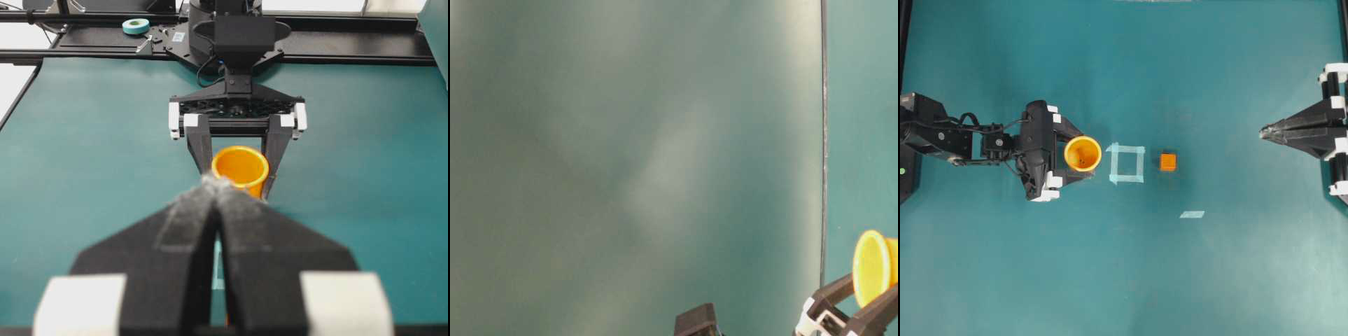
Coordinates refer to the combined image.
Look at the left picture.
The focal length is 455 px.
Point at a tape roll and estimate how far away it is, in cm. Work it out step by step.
Pixel: (134, 26)
Endpoints: (122, 26), (150, 26)
Apparent span = 150 − 122 = 28 px
Actual span ≈ 3.7 cm
Depth = focal length × actual span ÷ apparent span = 455 × 3.7 ÷ 28 = 60.1 cm
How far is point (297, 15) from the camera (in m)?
0.62
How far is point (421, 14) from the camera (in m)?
0.58
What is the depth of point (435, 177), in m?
0.40
